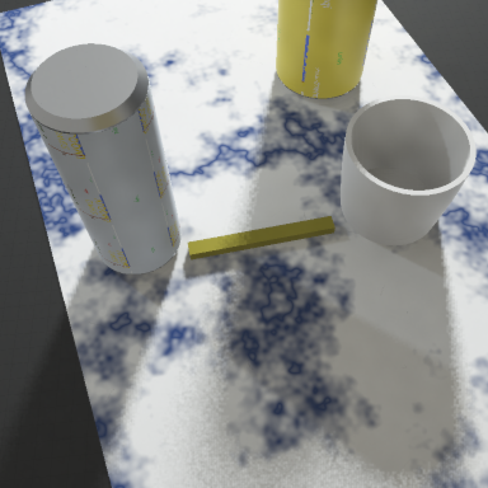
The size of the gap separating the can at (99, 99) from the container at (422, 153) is 10cm.
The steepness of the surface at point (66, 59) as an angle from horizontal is 0 degrees.
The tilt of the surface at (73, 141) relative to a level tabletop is 90 degrees.
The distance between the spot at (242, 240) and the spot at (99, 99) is 14cm.
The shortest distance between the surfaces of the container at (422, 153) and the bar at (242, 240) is 1cm.
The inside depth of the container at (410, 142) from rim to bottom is 6cm.
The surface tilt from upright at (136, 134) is 0 degrees.
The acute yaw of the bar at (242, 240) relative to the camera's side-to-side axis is 12 degrees.
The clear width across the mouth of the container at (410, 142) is 7cm.
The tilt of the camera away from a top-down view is 31 degrees.
